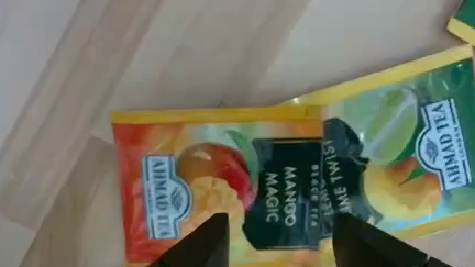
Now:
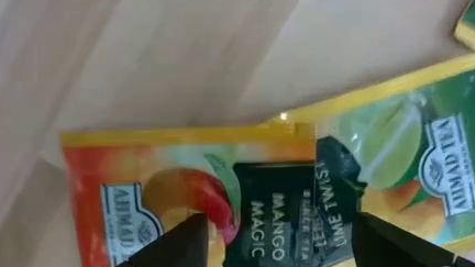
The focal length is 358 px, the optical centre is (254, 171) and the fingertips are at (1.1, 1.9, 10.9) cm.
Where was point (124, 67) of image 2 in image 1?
[165, 56]
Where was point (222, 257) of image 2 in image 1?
[242, 221]
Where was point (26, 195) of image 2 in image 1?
[82, 164]
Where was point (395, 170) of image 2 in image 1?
[394, 148]
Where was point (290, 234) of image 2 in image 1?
[301, 202]
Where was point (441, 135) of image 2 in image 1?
[435, 117]
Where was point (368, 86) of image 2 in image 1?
[372, 73]
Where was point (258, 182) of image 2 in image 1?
[273, 156]
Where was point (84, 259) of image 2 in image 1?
[126, 221]
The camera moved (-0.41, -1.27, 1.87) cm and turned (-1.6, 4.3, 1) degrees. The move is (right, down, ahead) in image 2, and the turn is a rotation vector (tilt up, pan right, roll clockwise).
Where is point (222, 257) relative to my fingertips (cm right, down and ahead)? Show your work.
In image 1: (242, 221)
Lens distortion: small
With the camera's turn undone = (242, 221) rotated by (1.6, -4.3, -1) degrees = (216, 212)
Parallax in y = 212 − 257 = -45 px
Pixels from centre = 212 − 171 = 41 px
Depth = (focal length × move down − pixels from centre × move ahead) / parallax = (358 × (-1.27) − 41 × 1.87) / (-45) = (-454.66 − 76.67) / (-45) = -531.33 / (-45) = 11.8 cm
Right of the camera = (x − centre x) × depth / focal length = (222 − 254) × 11.8 / 358 = -1.1 cm
Down from the camera = (y − centre y) × depth / focal length = (257 − 171) × 11.8 / 358 = 2.8 cm
From the fingertips = (right, down, depth) − fingertips = (-1.1, 2.8, 11.8) − (1.1, 1.9, 10.9) = (-2.2, 0.9, 0.9) cm
Is that point where the fingertips would close? maybe
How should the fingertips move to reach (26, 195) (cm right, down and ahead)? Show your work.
In image 1: (82, 164)
Lens distortion: small
With the camera's turn undone = (82, 164) rotated by (1.6, -4.3, -1) degrees = (47, 157)
Parallax in y = 157 − 195 = -38 px
Pixels from centre = 157 − 171 = -14 px
Depth = (focal length × move down − pixels from centre × move ahead) / parallax = (358 × (-1.27) − (-14) × 1.87) / (-38) = (-454.66 − (-26.18)) / (-38) = -428.48 / (-38) = 11.3 cm
Right of the camera = (x − centre x) × depth / focal length = (26 − 254) × 11.3 / 358 = -7.2 cm
Down from the camera = (y − centre y) × depth / focal length = (195 − 171) × 11.3 / 358 = 0.8 cm
From the fingertips = (right, down, depth) − fingertips = (-7.2, 0.8, 11.3) − (1.1, 1.9, 10.9) = (-8.3, -1.1, 0.4) cm
Is that point where the fingertips would close? no
